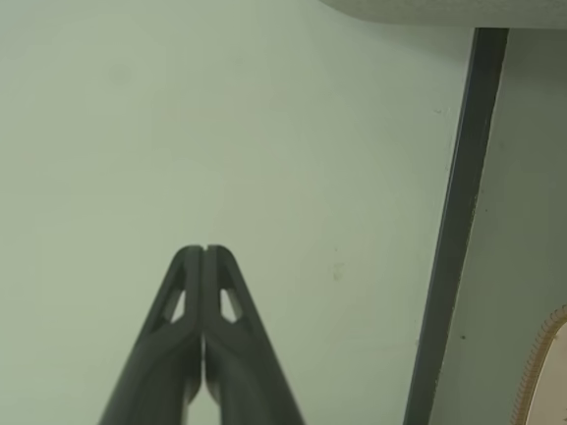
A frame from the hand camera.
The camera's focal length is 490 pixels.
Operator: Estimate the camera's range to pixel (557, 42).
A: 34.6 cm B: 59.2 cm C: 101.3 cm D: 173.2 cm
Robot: B
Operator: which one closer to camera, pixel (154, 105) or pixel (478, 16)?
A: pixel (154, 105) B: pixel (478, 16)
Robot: B
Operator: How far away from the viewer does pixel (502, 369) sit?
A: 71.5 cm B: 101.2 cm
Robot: A
